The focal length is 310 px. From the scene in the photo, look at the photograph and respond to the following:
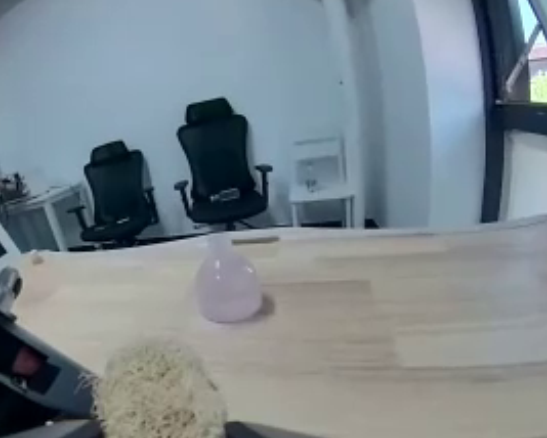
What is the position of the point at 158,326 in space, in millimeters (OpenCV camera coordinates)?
(-129, 125, 329)

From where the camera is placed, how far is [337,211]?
2453 millimetres

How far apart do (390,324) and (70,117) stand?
2.92 metres

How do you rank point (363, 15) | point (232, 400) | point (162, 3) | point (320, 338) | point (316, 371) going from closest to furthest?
1. point (232, 400)
2. point (316, 371)
3. point (320, 338)
4. point (363, 15)
5. point (162, 3)

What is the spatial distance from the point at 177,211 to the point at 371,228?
153.5cm

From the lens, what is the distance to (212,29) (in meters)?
2.20

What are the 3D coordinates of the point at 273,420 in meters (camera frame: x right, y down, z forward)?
(0.008, 0.147, 0.206)

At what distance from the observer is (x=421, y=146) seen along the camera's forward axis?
1.45m

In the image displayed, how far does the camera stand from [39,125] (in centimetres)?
232.1

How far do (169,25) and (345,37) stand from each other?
130.7 cm

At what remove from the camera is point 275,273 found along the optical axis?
1.438 ft

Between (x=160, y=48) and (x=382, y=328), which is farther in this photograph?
(x=160, y=48)

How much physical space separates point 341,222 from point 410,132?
1.02 meters

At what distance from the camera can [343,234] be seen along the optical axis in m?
0.56

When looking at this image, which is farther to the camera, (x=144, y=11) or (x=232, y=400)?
(x=144, y=11)

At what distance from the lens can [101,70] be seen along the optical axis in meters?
2.24

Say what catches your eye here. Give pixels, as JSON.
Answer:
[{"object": "scrubber", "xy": [156, 428]}]

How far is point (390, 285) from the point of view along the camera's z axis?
0.38 meters
